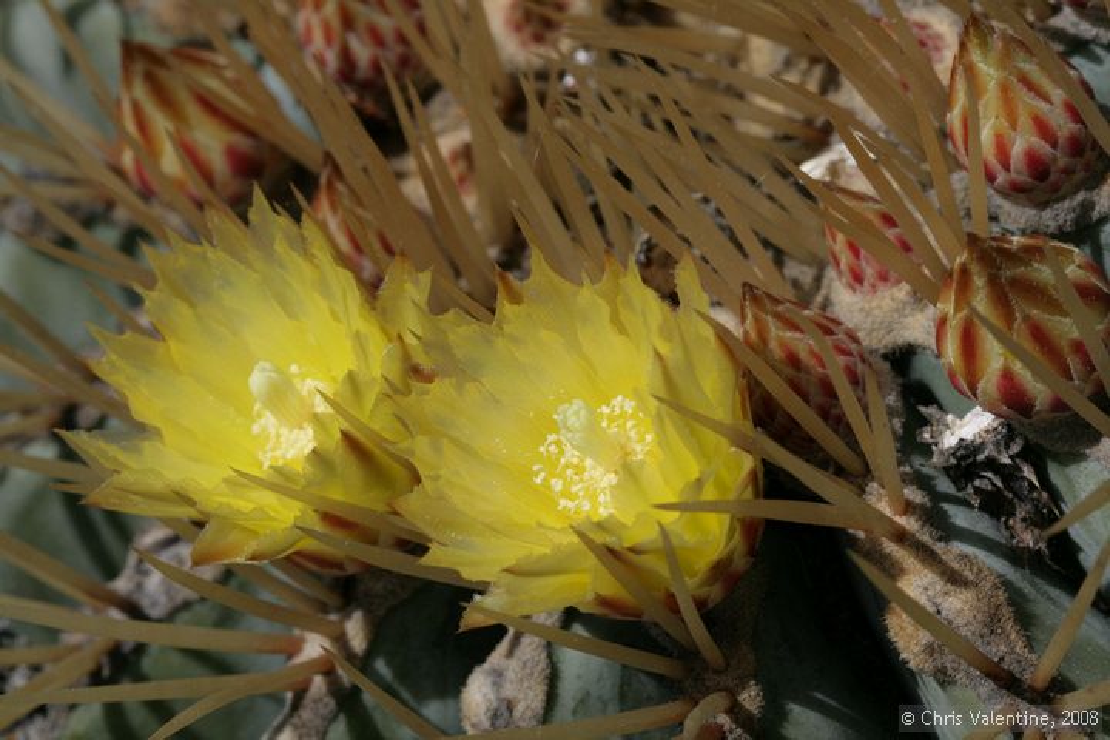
Q1. Using depth, how far is the reddish striped bud at (1018, 117) from the yellow cactus flower at (253, 392)?
A1. Estimated: 81 millimeters.

Q2. Before I do anything, I need to know how wide the yellow cactus flower at (253, 392) is.
A2. Probably around 36 millimeters.

Q3. Could a parallel gripper set to 30 millimeters close around the reddish striped bud at (1018, 117)?
A3. yes

Q4. Tell me the distance from the viewpoint to the reddish striped bud at (1018, 117).
A4. Maybe 214 millimeters.

Q5. How far does the camera sit from the yellow cactus flower at (253, 392)?
A5. Its depth is about 216 millimeters.

